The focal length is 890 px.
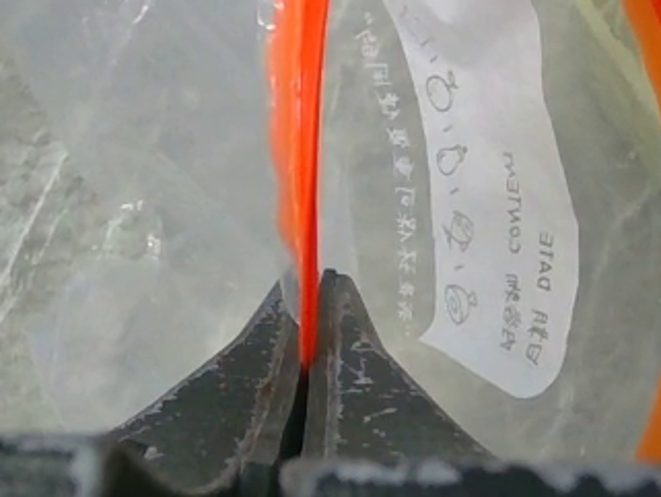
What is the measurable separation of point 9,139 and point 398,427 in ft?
1.18

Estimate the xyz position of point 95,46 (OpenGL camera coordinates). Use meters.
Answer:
(-0.106, 0.092, -0.402)

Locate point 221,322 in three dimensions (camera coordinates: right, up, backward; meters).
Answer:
(-0.044, -0.029, -0.366)

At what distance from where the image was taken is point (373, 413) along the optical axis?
0.286 feet

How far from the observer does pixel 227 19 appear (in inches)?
15.40

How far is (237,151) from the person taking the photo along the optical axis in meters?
0.38

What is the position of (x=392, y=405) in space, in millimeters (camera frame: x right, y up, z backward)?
(6, -15, -90)

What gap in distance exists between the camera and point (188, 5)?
397 mm

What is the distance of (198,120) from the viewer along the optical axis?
0.39 meters

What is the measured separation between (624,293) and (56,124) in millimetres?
253

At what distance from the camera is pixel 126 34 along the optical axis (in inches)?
15.75

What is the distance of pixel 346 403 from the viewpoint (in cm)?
9.0

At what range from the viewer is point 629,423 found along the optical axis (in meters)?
0.33

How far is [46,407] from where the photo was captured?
37.5cm
